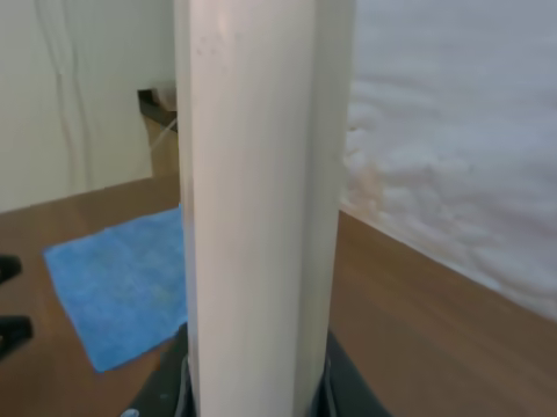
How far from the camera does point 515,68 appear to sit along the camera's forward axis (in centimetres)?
46.2

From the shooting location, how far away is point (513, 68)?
46.3 centimetres

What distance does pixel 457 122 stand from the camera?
0.529 metres

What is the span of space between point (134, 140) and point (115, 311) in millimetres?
1333

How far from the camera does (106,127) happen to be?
1564 millimetres

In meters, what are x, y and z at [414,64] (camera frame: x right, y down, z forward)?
(0.193, -0.206, 0.557)

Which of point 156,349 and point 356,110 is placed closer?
point 156,349

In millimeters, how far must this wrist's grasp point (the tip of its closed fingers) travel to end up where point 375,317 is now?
420

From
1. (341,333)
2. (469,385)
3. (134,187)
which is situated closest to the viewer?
(469,385)

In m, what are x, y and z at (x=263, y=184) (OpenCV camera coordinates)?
(-0.002, -0.003, 0.055)

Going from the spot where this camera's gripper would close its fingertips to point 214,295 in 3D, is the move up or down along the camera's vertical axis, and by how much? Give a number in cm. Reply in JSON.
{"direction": "up", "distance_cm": 1.7}

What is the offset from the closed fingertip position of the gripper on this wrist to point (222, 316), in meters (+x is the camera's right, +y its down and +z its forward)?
(-0.002, -0.014, -0.039)

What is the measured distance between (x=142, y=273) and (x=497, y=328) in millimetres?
472

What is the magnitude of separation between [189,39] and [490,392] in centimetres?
46.2

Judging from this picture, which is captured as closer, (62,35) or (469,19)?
(469,19)

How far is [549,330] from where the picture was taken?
1.555 feet

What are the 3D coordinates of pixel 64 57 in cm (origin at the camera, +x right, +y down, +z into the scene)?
(-80.2, -56.8, 136.5)

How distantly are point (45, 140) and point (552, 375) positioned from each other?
64.50 inches

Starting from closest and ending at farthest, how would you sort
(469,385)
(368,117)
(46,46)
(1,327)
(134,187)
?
(1,327), (469,385), (368,117), (134,187), (46,46)

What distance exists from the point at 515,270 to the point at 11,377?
0.616 m

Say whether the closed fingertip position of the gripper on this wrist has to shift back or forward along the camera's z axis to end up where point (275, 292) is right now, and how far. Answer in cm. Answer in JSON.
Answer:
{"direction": "back", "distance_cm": 4.0}

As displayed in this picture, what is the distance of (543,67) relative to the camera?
1.447ft

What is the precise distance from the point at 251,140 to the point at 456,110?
0.545 meters

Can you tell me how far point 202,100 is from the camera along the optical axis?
52 millimetres

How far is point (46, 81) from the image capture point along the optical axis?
1.359 m

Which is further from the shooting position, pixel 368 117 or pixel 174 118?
pixel 174 118

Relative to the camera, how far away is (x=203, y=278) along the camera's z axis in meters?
0.059
